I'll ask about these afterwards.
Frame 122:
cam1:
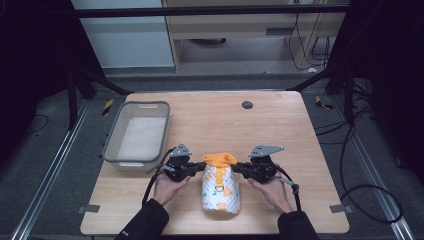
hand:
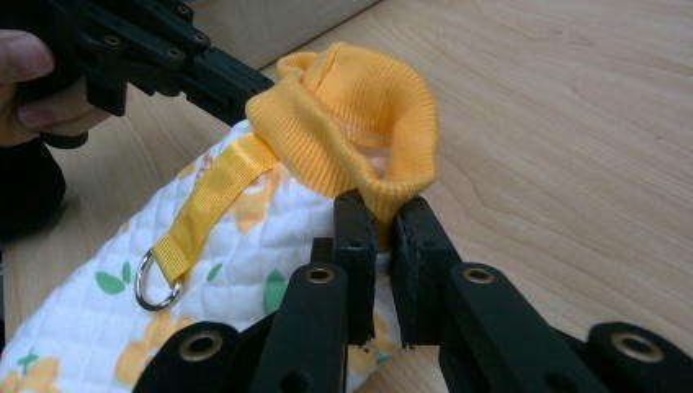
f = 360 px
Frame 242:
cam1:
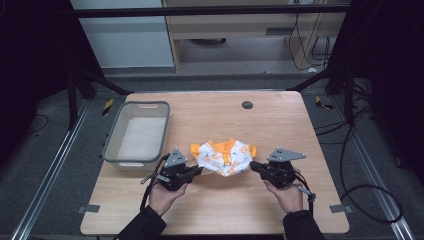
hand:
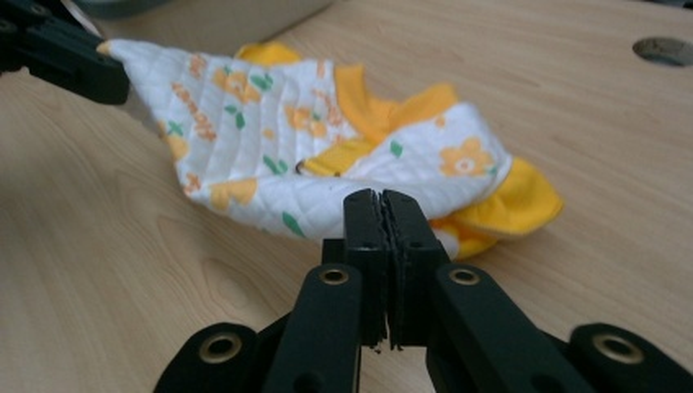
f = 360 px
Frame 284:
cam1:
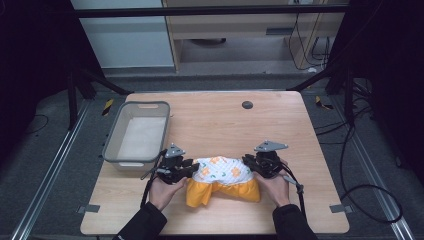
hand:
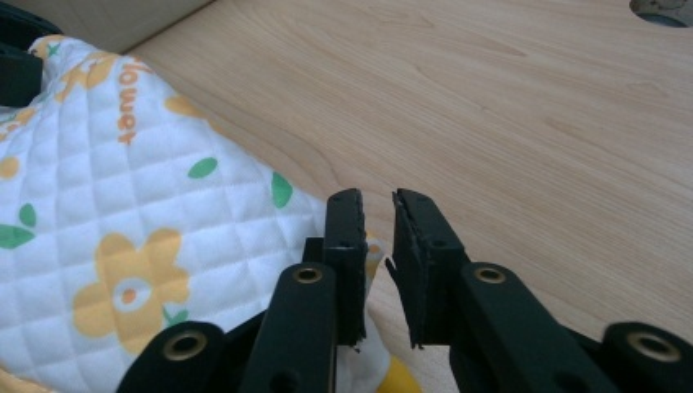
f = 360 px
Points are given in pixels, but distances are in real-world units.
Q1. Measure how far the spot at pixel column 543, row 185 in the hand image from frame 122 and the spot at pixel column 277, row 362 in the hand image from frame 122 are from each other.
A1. 18.1 cm

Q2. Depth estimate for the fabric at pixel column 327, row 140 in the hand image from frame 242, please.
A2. 21.7 cm

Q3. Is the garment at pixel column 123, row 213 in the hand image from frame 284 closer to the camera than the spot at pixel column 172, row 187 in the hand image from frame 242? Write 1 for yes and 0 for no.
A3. 1

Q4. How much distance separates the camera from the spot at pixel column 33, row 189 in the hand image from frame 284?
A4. 10.9 cm

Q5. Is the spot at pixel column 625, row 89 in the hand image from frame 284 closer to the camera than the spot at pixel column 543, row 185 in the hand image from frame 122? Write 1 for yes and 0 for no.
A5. 0

